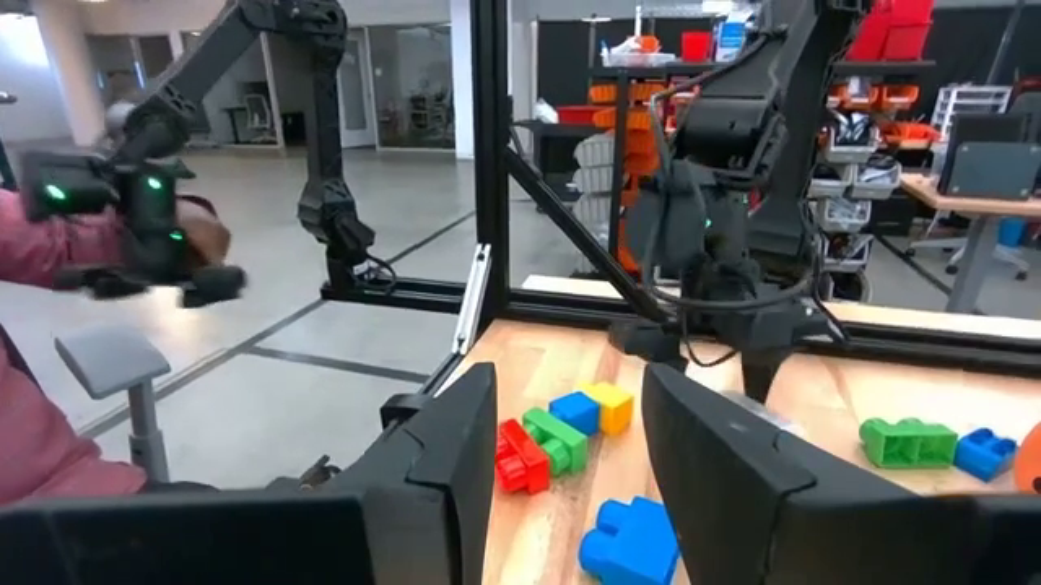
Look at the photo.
[request] teleop here, will the green block at (913, 444) fit between the pads at 0.02 m open? True or false?
[reply] false
